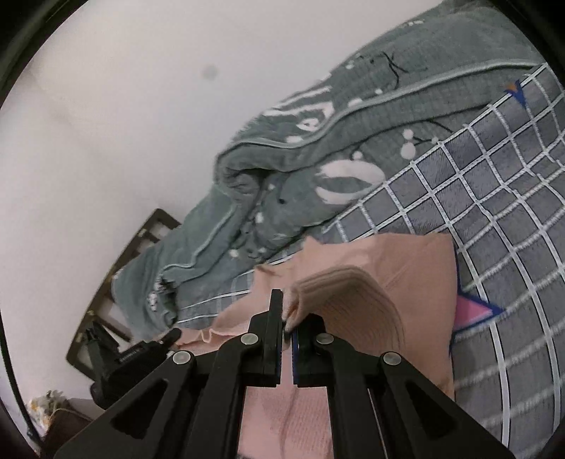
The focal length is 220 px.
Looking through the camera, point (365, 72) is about 10.1 inches away.
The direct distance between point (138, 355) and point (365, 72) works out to 21.2 inches.
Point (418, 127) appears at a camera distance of 8.0 inches.
